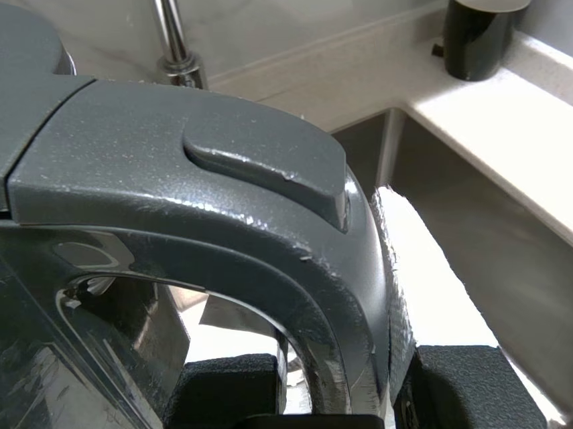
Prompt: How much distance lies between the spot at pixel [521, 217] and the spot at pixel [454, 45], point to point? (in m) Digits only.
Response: 0.23

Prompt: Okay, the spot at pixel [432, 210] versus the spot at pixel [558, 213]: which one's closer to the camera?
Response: spot at pixel [558, 213]

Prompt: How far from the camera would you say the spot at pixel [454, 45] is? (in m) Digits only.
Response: 0.54

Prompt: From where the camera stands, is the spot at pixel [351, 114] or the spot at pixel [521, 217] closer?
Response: spot at pixel [521, 217]

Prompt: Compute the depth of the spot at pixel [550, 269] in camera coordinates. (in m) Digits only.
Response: 0.43

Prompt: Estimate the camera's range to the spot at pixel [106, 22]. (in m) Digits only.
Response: 0.41

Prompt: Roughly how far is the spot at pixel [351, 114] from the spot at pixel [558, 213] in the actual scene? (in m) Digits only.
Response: 0.25

